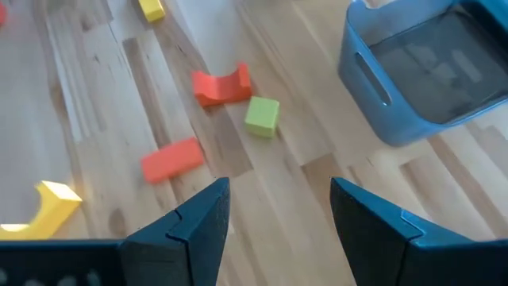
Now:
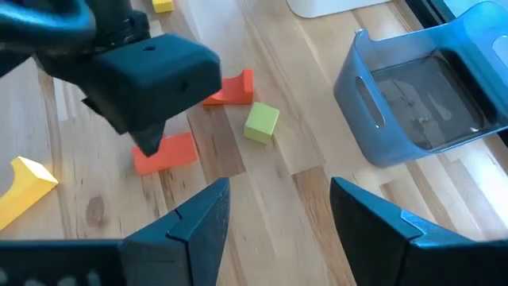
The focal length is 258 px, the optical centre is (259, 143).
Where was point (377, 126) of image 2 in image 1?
[385, 104]
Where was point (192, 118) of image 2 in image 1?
[195, 122]
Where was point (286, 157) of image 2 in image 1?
[293, 149]
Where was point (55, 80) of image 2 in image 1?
[67, 104]
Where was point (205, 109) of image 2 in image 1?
[206, 110]
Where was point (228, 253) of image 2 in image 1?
[244, 252]
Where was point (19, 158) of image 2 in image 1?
[42, 182]
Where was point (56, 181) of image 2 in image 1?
[80, 199]
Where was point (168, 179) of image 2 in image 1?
[179, 186]
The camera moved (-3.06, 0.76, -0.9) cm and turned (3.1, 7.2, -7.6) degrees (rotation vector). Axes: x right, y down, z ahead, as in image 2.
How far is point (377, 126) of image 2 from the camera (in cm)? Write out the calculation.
Match in image 1: (385, 104)
Lens distortion: small
Corrected for the turn = (385, 104) rotated by (-3.1, -7.2, 7.6) degrees = (349, 134)
Disparity in x = 349 - 377 = -28 px
Pixels from centre = 349 - 259 = 90 px
Depth = (focal length * move right - pixels from centre * move ahead) / disparity = (258 * (-3.06) - 90 * (-0.9)) / (-28) = (-789.48 - (-81)) / (-28) = -708.48 / (-28) = 25.3 cm
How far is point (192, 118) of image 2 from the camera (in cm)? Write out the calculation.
Match in image 1: (195, 122)
Lens distortion: small
Corrected for the turn = (195, 122) rotated by (-3.1, -7.2, 7.6) degrees = (162, 125)
Disparity in x = 162 - 192 = -30 px
Pixels from centre = 162 - 259 = -97 px
Depth = (focal length * move right - pixels from centre * move ahead) / disparity = (258 * (-3.06) - (-97) * (-0.9)) / (-30) = (-789.48 - 87.3) / (-30) = -876.78 / (-30) = 29.2 cm
